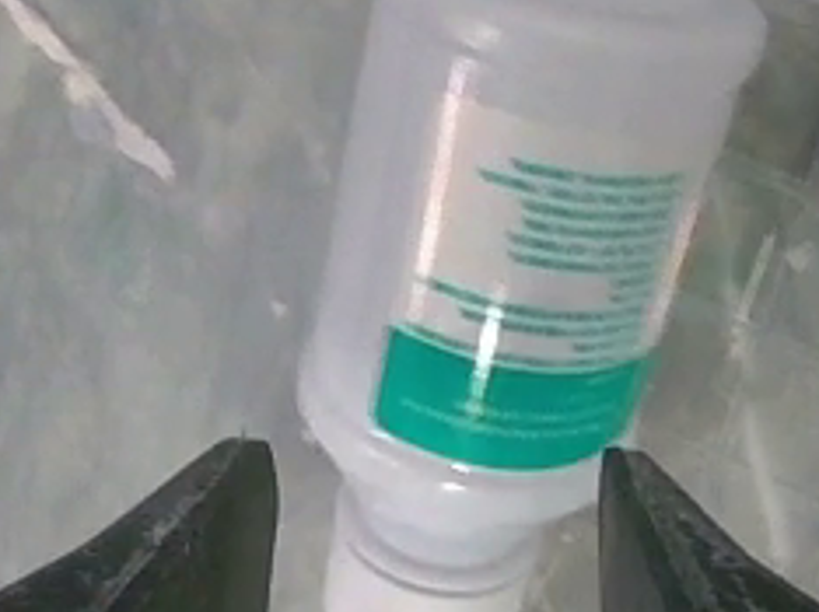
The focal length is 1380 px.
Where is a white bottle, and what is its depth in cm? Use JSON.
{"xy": [551, 68], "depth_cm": 14.2}
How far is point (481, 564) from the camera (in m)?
0.178
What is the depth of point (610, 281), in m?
0.156
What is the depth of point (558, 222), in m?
0.150
